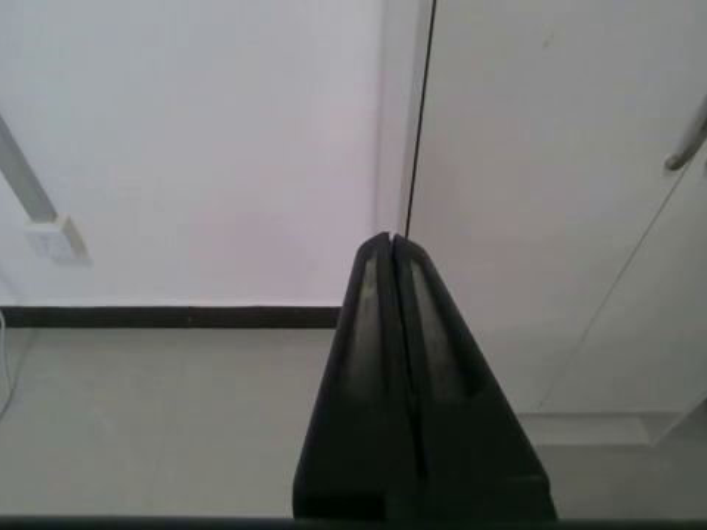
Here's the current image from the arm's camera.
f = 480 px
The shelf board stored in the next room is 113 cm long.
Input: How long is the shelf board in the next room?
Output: 113 cm
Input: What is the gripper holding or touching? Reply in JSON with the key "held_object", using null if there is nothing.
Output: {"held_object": null}
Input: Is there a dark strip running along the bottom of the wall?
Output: Yes, there is.
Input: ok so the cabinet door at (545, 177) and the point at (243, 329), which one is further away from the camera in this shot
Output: point at (243, 329)
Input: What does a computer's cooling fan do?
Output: It moves air over warm parts to keep them from overheating.
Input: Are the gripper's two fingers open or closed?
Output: The gripper's fingers are closed together.
